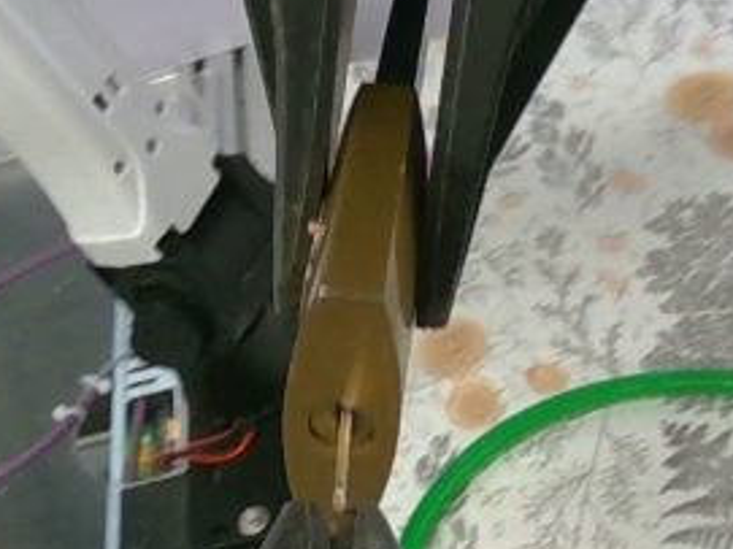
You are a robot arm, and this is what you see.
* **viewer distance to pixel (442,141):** 6.8 inches
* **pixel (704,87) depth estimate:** 27.7 inches
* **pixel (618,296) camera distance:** 24.4 inches
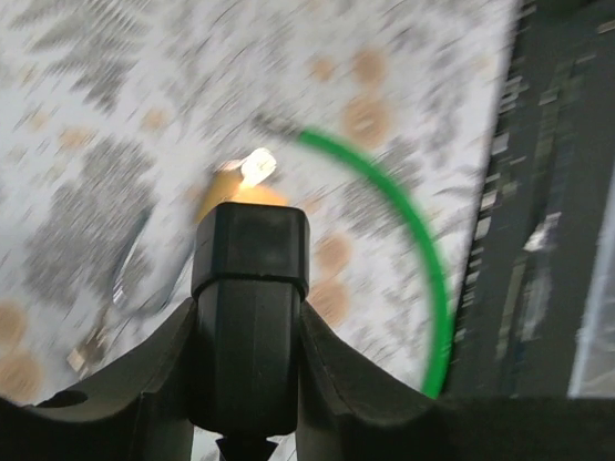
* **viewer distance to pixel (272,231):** 4.1 inches
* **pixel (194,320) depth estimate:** 4.6 inches
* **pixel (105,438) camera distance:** 1.7 inches
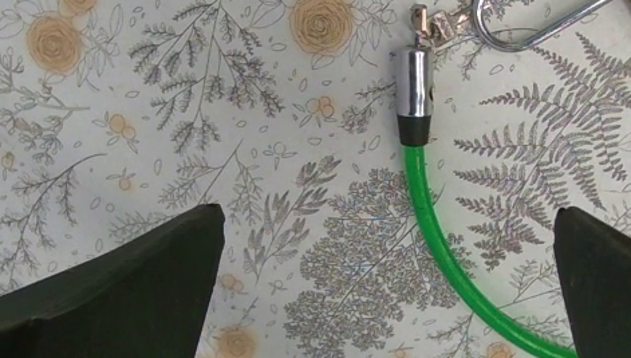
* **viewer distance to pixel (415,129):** 13.1 inches
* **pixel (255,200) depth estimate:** 15.6 inches
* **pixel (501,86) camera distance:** 13.0 inches
